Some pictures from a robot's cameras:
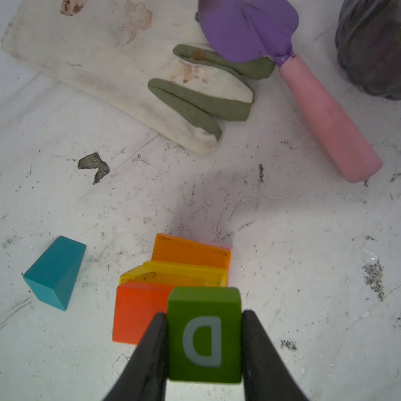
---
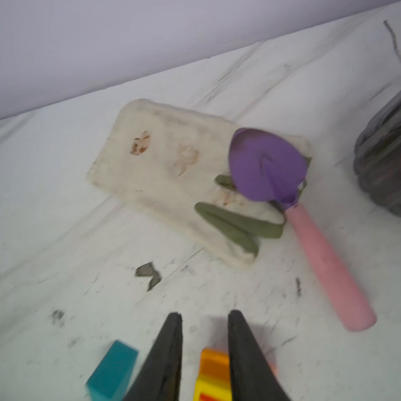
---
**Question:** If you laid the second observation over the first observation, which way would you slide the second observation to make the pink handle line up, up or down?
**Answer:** up

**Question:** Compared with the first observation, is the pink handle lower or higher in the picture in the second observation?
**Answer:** lower

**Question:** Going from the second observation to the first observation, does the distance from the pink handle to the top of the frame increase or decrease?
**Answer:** decrease

